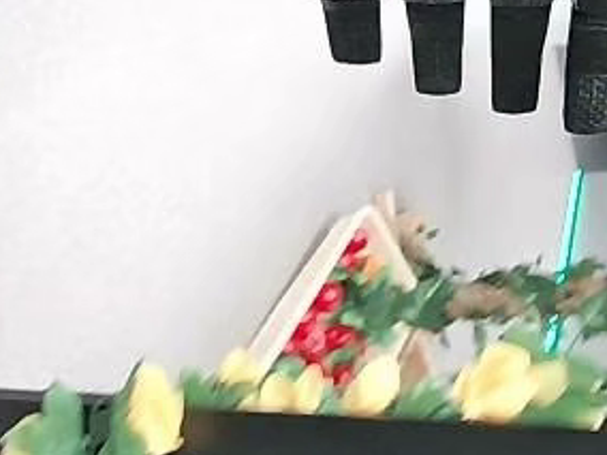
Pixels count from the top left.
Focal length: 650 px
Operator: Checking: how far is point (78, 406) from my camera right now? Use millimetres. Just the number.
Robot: 300
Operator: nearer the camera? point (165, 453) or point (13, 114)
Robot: point (165, 453)
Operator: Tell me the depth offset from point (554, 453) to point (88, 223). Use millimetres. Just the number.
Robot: 724
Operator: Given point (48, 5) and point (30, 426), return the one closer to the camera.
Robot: point (30, 426)
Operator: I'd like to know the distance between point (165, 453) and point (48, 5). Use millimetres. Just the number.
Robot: 748
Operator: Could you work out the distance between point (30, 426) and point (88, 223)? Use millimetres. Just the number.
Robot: 654
